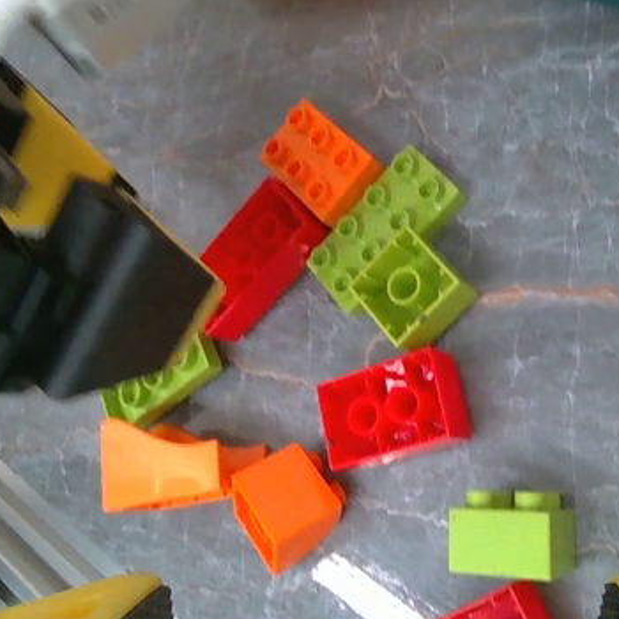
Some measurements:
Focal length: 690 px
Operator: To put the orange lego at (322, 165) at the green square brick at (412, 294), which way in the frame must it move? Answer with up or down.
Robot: down
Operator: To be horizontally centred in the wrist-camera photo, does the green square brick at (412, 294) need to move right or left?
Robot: left
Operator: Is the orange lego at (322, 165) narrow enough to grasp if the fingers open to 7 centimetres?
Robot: yes
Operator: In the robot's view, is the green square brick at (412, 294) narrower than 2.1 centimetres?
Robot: no
